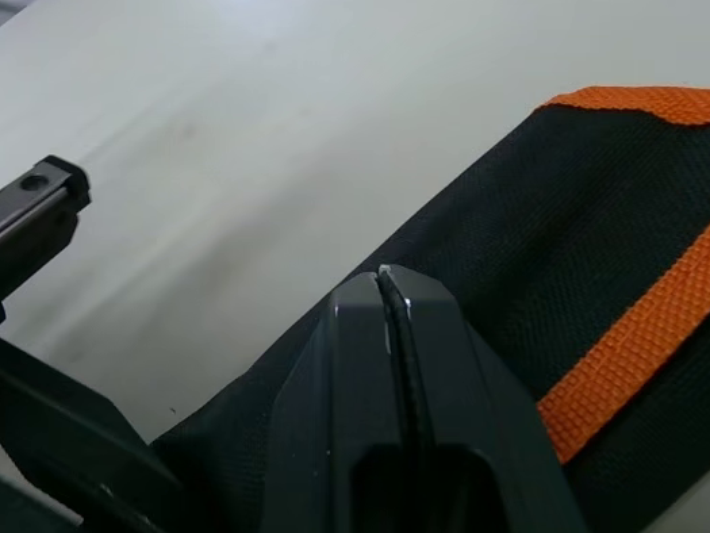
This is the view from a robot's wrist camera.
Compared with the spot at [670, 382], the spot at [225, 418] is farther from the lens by 0.031 m.
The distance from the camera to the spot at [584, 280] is 0.088 m.
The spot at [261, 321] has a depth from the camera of 0.127 m.
